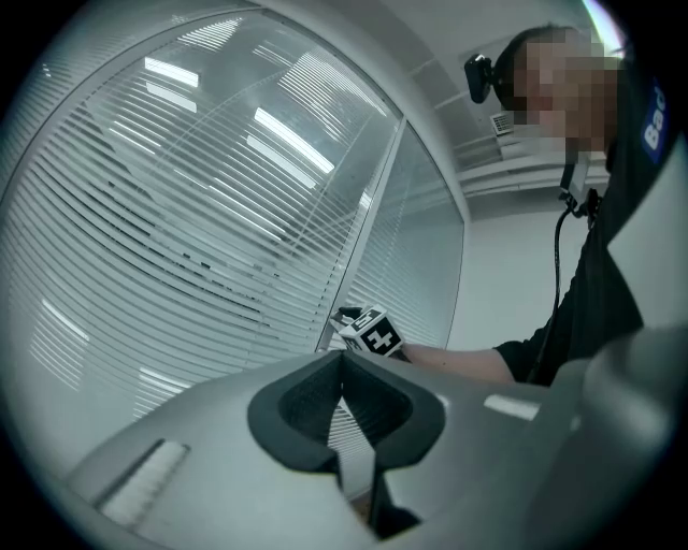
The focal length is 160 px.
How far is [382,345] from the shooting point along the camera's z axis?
0.777ft

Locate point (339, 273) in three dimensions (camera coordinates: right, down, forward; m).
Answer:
(-0.014, 0.002, 0.460)

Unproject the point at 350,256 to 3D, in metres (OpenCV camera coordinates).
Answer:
(0.020, -0.047, 0.462)

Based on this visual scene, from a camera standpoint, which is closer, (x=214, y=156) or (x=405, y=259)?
(x=214, y=156)

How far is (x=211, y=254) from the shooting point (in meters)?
0.279

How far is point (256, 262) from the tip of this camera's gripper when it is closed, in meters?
0.314

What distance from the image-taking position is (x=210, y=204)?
269mm

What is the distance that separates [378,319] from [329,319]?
20.6cm

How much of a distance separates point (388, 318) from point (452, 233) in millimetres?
1056

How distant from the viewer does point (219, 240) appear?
289mm

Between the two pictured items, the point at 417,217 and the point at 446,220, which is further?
the point at 446,220

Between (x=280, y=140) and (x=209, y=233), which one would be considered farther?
(x=280, y=140)

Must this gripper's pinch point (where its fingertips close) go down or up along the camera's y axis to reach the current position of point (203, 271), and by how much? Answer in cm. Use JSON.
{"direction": "up", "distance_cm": 5.6}

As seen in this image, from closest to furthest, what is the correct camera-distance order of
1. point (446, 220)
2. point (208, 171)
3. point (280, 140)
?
point (208, 171) → point (280, 140) → point (446, 220)

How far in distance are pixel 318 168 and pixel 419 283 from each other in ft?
2.036

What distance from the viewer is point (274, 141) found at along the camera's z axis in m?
0.337

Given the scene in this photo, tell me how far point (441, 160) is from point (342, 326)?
125.8 centimetres

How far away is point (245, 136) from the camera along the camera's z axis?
0.290 metres

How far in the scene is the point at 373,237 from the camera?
0.534 meters

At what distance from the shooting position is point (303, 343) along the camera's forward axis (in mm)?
401

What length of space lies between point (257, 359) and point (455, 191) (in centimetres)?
151.7

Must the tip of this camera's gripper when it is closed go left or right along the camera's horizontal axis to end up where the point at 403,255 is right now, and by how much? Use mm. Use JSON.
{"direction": "right", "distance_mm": 234}

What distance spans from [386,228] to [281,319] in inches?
18.16

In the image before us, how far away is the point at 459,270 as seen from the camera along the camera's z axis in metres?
1.051

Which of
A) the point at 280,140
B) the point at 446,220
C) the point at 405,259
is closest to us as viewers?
the point at 280,140

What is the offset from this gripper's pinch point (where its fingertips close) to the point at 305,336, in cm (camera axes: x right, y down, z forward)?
(-10.8, 11.6, 29.5)

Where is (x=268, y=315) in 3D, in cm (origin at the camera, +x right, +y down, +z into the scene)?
(-17.6, 10.0, 35.1)
